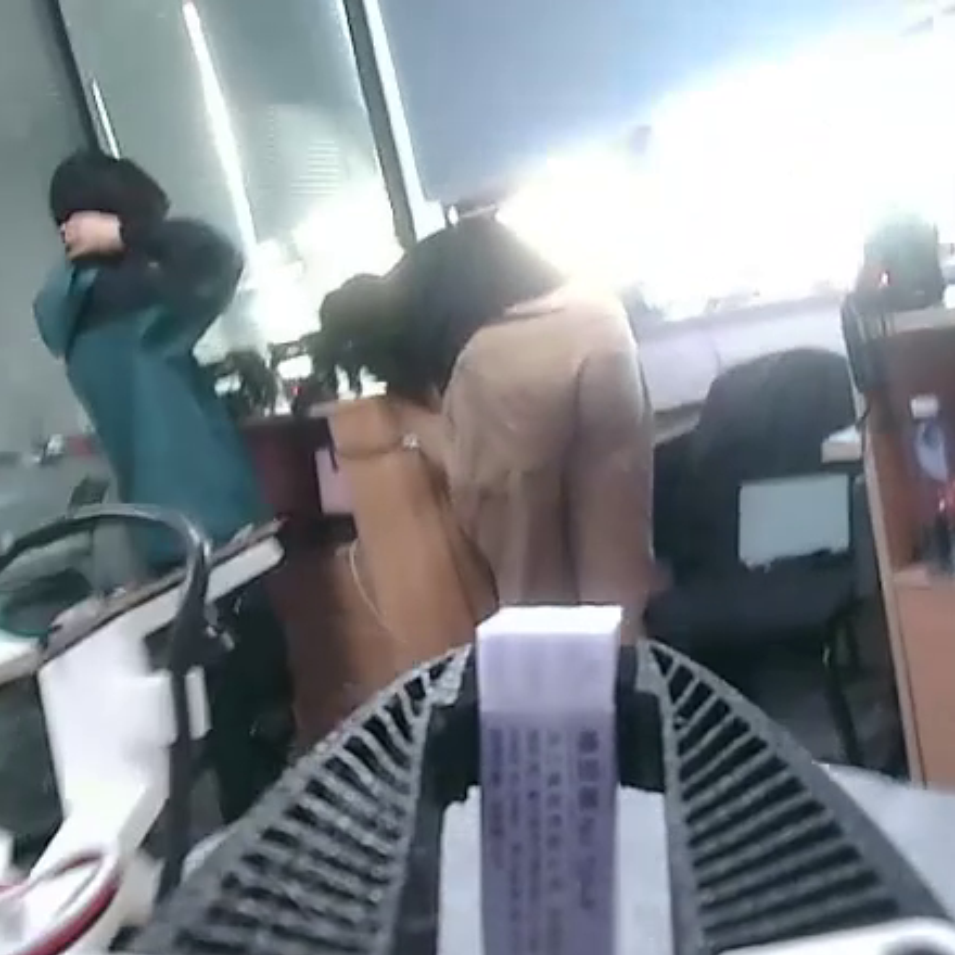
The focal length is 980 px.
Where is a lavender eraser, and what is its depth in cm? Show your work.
Position in the image: (545, 660)
Endpoints: (482, 823), (615, 823)
Span in pixels = 615 - 482 = 133 px
Actual span: about 1.7 cm
Distance = focal length * actual span / span in pixels = 980 * 1.7 / 133 = 12.5 cm
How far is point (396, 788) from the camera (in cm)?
10.3
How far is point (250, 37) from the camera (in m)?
2.90
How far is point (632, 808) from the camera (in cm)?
56.6
